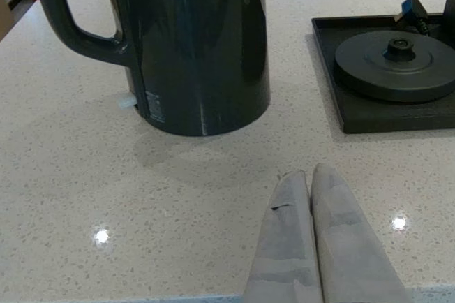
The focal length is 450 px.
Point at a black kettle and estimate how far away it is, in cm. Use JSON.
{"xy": [187, 45], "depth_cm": 36.6}
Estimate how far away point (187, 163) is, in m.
0.414
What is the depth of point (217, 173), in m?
0.403
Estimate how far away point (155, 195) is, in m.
0.384
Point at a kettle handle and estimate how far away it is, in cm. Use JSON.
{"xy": [109, 49], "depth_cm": 36.3}
